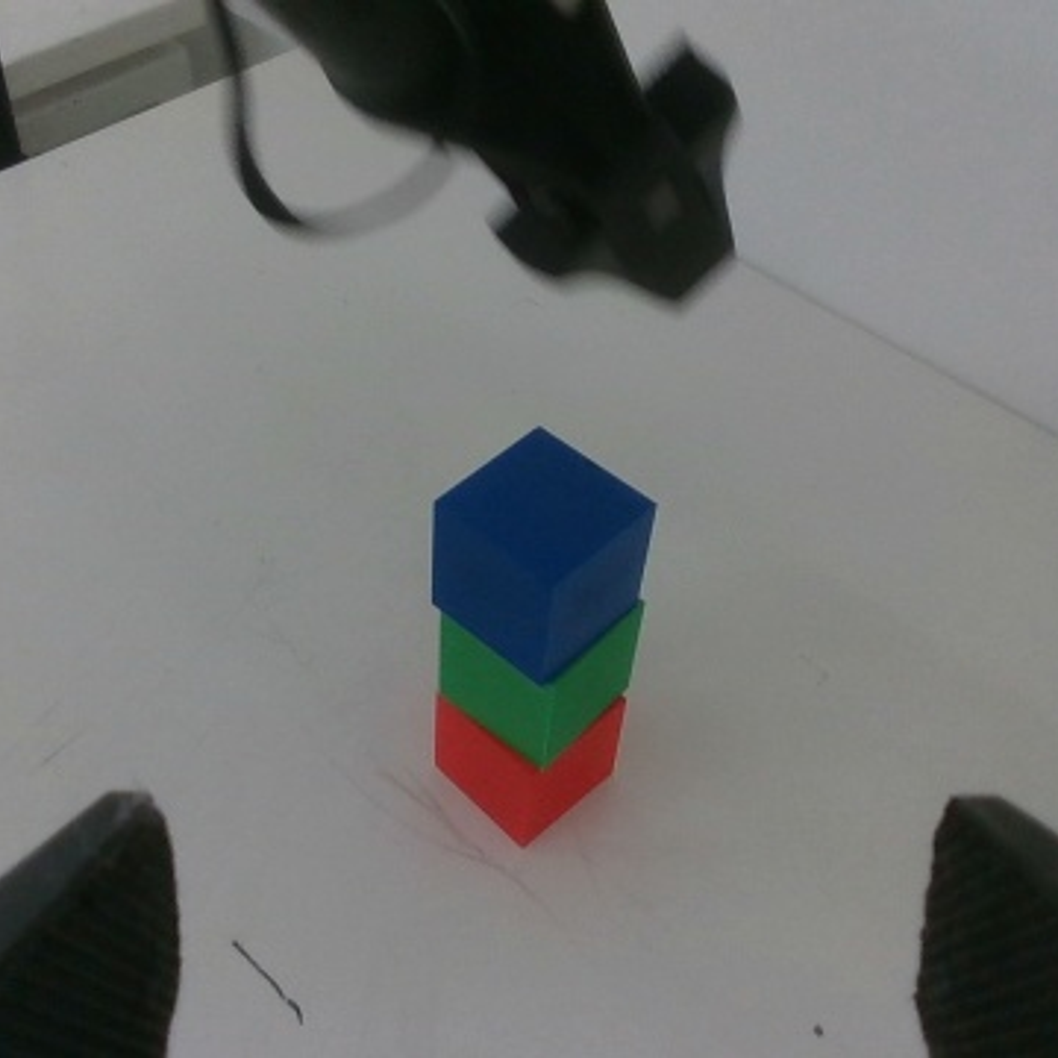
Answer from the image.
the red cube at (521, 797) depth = 48.3 centimetres
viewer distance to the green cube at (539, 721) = 44.4 centimetres
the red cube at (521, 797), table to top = 4.7 centimetres
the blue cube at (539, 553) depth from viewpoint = 39.7 centimetres
